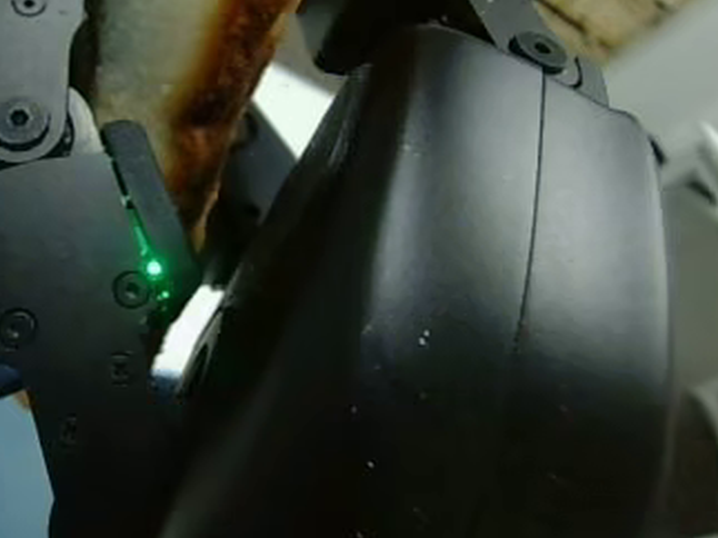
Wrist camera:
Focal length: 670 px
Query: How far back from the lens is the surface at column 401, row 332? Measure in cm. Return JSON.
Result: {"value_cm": 6.1}
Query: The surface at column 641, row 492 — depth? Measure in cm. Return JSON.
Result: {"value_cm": 6.6}
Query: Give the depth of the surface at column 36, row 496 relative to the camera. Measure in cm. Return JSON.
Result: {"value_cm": 22.3}
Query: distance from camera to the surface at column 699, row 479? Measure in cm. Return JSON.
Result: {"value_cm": 204.3}
